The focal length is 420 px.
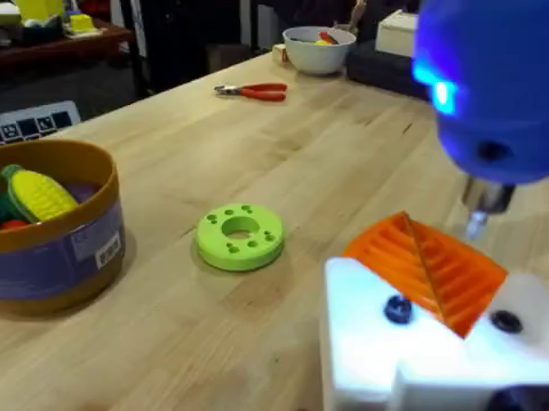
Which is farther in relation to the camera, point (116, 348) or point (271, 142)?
point (271, 142)

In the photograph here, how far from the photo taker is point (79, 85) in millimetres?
3276

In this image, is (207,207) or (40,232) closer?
(40,232)

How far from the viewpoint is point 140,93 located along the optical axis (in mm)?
2868

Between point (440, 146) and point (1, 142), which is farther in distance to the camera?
point (1, 142)

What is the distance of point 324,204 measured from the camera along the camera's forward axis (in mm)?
491

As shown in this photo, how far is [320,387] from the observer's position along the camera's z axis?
11.93 inches

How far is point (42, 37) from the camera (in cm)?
135.7

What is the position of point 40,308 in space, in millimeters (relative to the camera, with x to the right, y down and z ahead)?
(-186, 83, 347)

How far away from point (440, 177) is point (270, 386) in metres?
0.37

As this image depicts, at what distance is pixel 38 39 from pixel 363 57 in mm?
1077

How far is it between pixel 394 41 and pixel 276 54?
0.909 feet

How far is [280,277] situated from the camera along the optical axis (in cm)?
39.4

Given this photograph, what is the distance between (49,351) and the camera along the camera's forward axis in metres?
0.33

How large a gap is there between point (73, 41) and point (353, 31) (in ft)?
3.14

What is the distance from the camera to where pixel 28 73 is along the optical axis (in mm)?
3454

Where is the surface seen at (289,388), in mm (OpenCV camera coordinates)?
(12, 134, 303)
